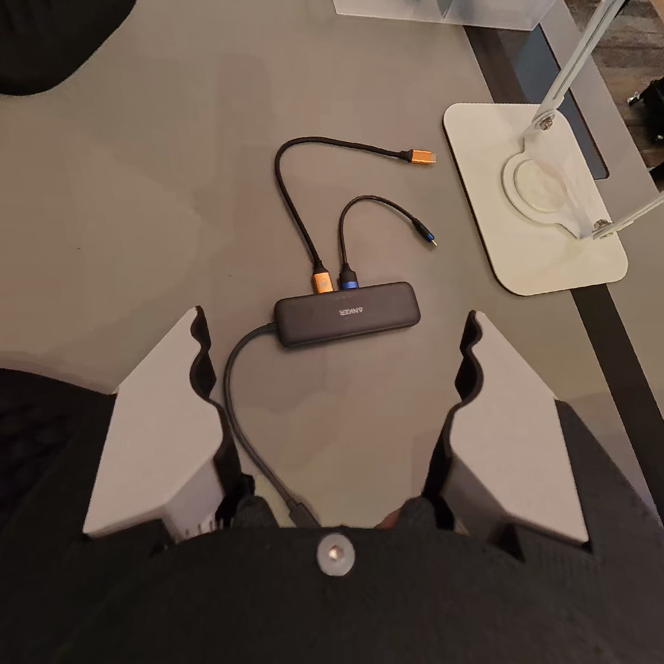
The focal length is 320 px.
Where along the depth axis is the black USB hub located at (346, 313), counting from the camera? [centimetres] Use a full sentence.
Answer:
Seen from the camera, the black USB hub located at (346, 313) lies at a depth of 25.7 centimetres.
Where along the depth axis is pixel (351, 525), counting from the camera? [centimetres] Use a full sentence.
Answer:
Seen from the camera, pixel (351, 525) lies at a depth of 22.7 centimetres.
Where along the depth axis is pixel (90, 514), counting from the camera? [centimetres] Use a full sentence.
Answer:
Seen from the camera, pixel (90, 514) lies at a depth of 5.8 centimetres.
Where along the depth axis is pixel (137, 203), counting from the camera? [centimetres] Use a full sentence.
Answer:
Seen from the camera, pixel (137, 203) lies at a depth of 26.1 centimetres.
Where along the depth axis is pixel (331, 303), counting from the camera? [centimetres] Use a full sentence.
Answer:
Seen from the camera, pixel (331, 303) lies at a depth of 25.7 centimetres.
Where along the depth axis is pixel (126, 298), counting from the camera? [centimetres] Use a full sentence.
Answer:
Seen from the camera, pixel (126, 298) lies at a depth of 24.0 centimetres.
